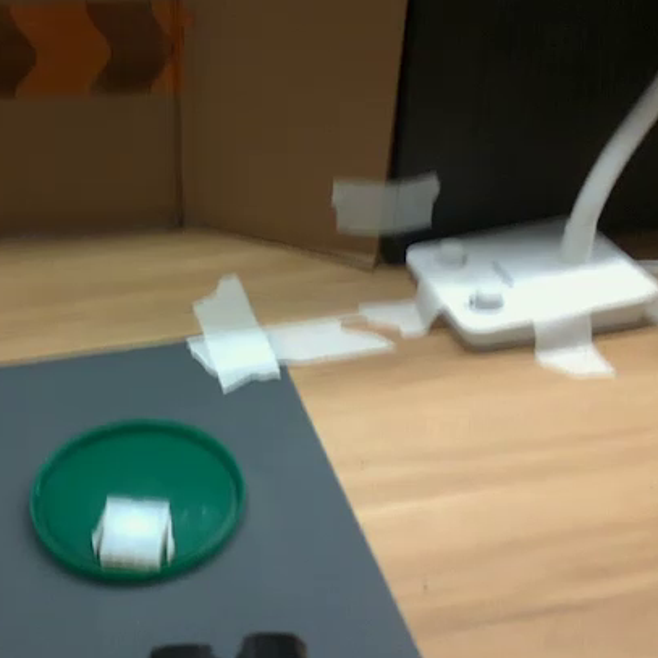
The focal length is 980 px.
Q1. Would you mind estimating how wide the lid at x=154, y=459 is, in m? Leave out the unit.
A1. 0.088

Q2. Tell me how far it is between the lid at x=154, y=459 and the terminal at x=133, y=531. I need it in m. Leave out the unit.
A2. 0.049

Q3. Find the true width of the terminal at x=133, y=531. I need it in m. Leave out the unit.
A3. 0.031

